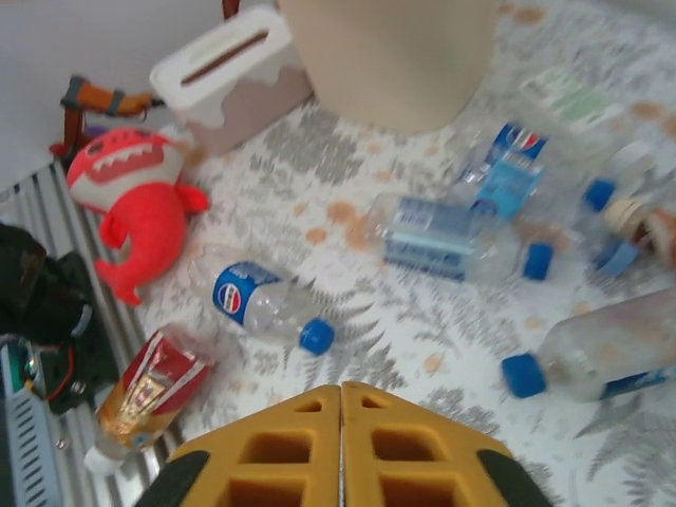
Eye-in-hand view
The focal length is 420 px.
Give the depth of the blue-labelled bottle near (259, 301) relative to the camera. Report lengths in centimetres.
36.4 cm
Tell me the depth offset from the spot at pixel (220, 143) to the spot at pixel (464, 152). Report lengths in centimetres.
-7.4 cm
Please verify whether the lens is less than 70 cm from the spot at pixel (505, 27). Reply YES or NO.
YES
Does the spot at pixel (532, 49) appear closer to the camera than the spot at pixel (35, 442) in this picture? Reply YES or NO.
NO
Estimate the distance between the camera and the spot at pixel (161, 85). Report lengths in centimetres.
51.9 cm
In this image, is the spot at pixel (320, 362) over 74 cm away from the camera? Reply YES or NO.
NO
